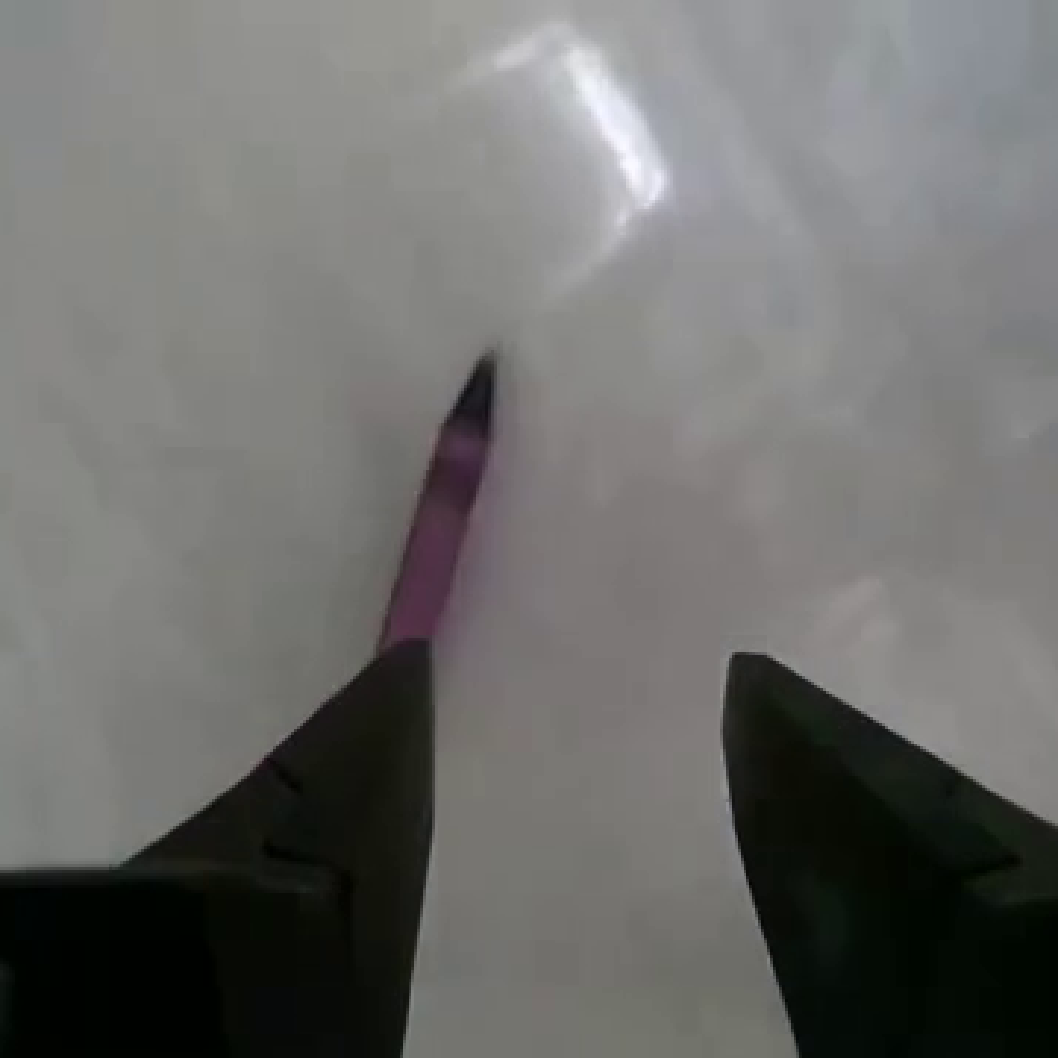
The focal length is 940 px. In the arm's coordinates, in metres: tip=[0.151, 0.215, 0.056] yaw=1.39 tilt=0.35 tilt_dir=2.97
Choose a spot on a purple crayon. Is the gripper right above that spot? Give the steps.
Purple crayon: pixel (436, 539)
Spot straight below the gripper: (565, 652)
Gap right in the picture: about -0.020 m
Gap up in the picture: about 0.017 m
Picture right, in the arm's axes = (cos(yaw), sin(yaw)) = (cos(1.39), sin(1.39)) = (0.180, 0.984)
Picture up, in the arm's axes = (-sin(yaw), cos(yaw)) = (-0.984, 0.180)
Move = gap right * picture right + gap up * picture up = -0.020 * (0.180, 0.984) + 0.017 * (-0.984, 0.180) = (-0.020, -0.017) m
Goal = tip + move = (0.151, 0.215) + (-0.020, -0.017) = (0.131, 0.198) m
Distance to move = sqrt((-0.020)^2 + (-0.017)^2) = 0.026 m
Lined up (within 0.02 m)? 0.026 >= 0.02, so no
